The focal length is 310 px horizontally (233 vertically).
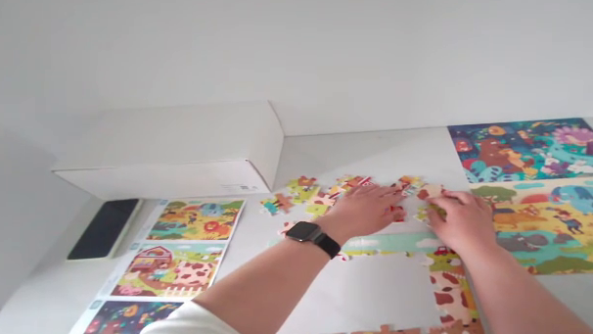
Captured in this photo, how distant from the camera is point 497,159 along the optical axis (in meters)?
0.575

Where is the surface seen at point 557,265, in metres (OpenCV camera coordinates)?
(0.390, 0.194, 0.377)

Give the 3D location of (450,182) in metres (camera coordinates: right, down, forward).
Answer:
(0.301, 0.038, 0.557)

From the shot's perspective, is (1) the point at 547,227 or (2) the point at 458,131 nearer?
(1) the point at 547,227

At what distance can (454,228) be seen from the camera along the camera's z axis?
16.41 inches

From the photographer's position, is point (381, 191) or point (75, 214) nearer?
point (381, 191)

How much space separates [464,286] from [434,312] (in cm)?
6.7

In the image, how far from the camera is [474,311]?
1.188 ft

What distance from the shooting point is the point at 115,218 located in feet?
2.244

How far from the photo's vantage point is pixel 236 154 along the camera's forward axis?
0.713 m

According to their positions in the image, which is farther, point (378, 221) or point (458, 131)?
point (458, 131)

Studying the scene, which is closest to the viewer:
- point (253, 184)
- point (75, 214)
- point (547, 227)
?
point (547, 227)

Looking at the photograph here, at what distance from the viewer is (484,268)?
0.360m

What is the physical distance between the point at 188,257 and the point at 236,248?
0.275 feet

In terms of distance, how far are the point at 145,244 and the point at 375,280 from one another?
42.9cm

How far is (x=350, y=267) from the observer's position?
0.465 m

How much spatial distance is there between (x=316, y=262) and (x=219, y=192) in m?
0.340

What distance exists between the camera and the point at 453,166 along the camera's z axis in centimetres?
58.8

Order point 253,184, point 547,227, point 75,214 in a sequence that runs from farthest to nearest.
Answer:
point 75,214 > point 253,184 > point 547,227

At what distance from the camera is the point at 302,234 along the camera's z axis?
395 millimetres

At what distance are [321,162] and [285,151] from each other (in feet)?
0.331

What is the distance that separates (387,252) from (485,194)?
24.4 centimetres

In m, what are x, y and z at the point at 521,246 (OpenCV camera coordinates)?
(0.359, 0.166, 0.418)
